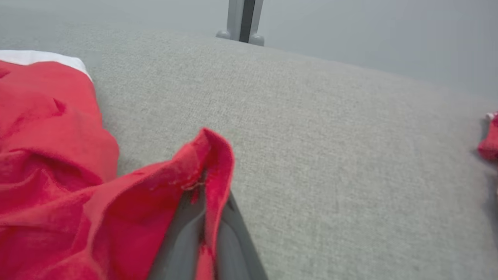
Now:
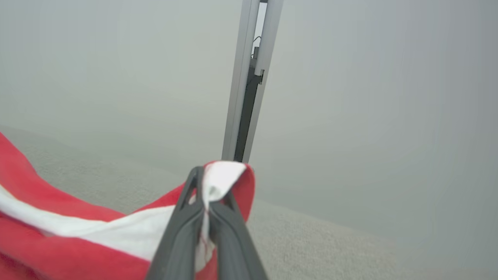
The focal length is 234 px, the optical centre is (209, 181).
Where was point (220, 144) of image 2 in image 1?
[226, 2]
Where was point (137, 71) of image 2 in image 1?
out of view
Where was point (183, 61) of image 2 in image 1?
out of view
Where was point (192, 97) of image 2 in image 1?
out of view
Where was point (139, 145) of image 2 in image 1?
[126, 18]
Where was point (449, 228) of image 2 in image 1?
[468, 93]
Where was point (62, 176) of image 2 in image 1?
[43, 26]
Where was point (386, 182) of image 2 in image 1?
[412, 38]
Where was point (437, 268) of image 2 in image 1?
[468, 95]
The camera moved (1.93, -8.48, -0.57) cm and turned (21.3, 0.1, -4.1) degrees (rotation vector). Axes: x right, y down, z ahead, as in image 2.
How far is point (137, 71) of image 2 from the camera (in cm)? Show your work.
Match in image 1: out of view, so can't triangulate
Depth by eye ≈ 66.0 cm
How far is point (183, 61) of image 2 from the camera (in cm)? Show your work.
Match in image 1: out of view, so can't triangulate
Depth by eye ≈ 60.5 cm
